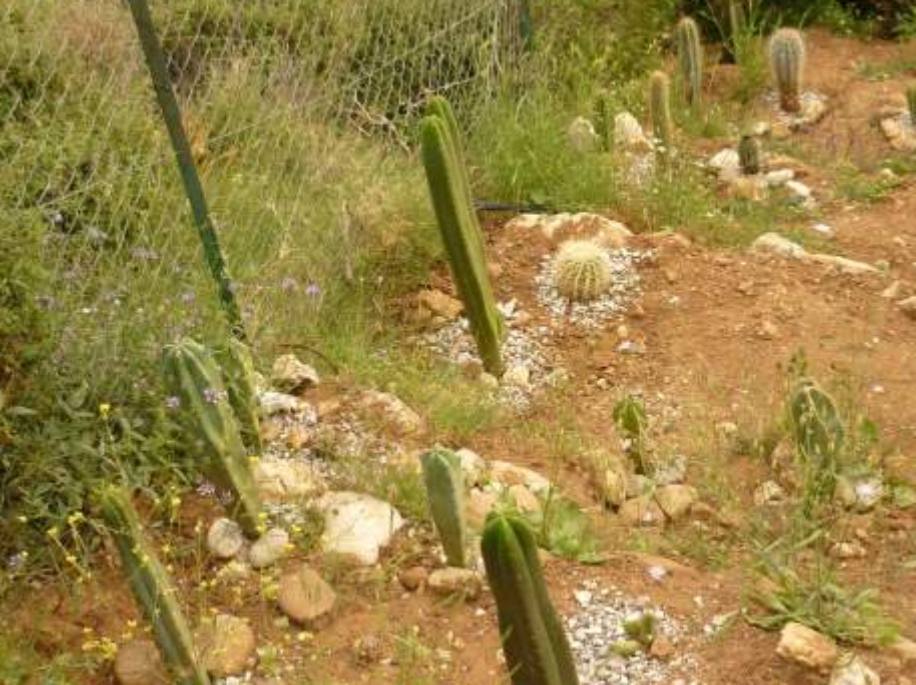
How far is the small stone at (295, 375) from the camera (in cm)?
415.8
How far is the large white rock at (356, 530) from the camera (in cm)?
345.7
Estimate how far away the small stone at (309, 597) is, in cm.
322.5
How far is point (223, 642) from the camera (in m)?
3.094
